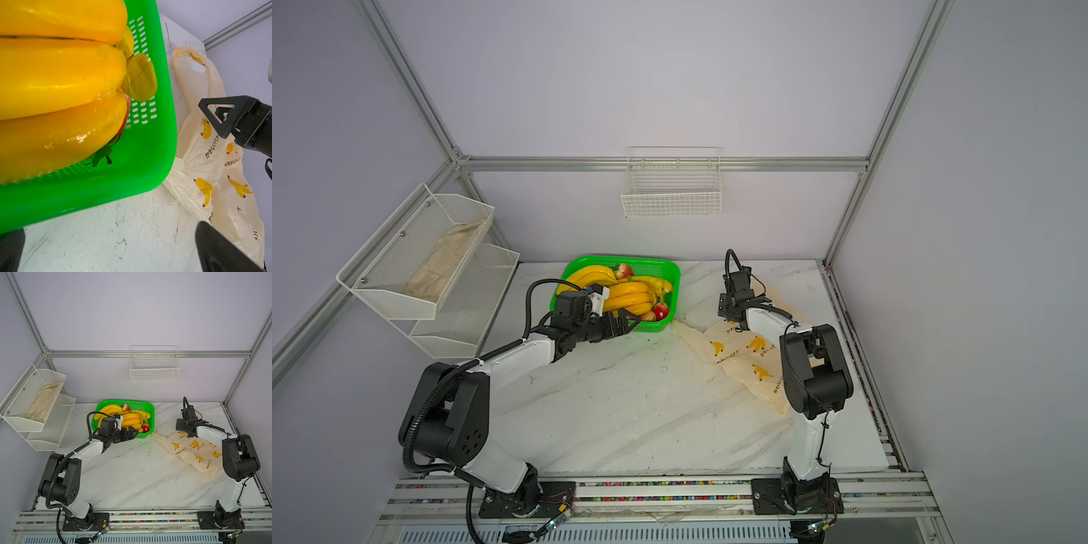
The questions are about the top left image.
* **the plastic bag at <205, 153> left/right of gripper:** right
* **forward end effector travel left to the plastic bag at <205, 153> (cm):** 20.6
